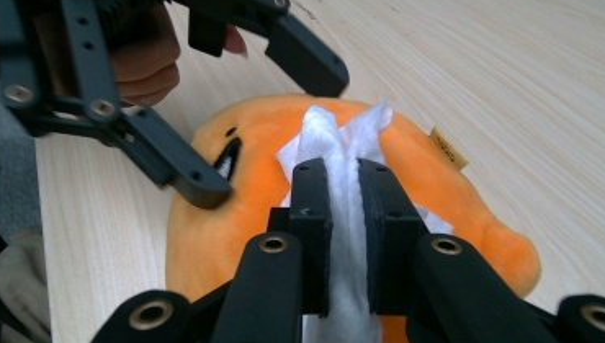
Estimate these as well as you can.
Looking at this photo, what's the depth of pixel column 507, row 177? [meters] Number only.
0.230
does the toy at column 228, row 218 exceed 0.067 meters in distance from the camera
yes
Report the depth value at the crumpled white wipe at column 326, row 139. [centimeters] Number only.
9.6
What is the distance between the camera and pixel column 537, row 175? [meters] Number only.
0.230
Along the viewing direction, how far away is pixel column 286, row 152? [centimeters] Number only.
10.6
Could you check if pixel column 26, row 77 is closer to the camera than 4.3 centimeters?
no
